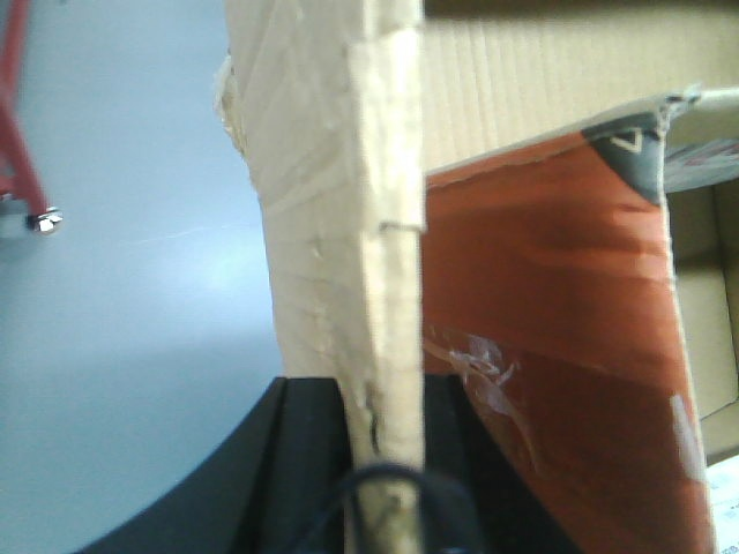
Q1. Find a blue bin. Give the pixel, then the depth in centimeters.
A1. This image doesn't seem to have a blue bin in it.

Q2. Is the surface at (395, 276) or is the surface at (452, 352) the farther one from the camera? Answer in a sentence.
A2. Of the surface at (395, 276) and the surface at (452, 352), the more remote from the camera is the surface at (452, 352).

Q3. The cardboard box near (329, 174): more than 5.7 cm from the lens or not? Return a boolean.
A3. true

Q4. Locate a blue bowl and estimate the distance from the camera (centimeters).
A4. I can't answer that: there isn't a blue bowl in the photo.

